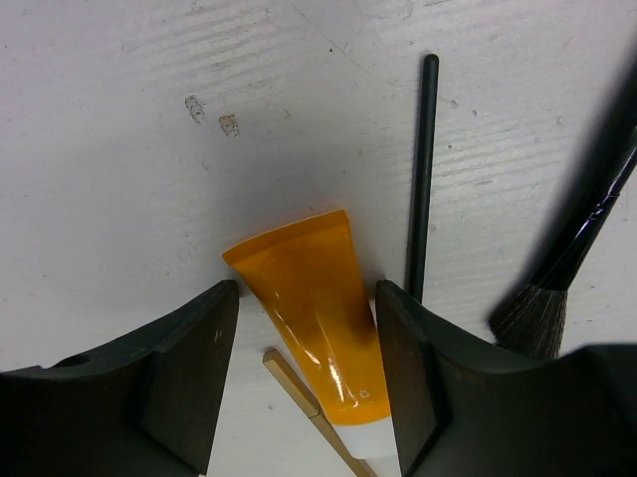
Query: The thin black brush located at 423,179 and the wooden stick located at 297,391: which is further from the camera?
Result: wooden stick
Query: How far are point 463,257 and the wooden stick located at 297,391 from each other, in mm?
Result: 93
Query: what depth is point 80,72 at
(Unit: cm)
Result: 11.2
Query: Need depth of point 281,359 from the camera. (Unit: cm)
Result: 16.8
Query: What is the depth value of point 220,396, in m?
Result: 0.120
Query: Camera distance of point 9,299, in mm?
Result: 153
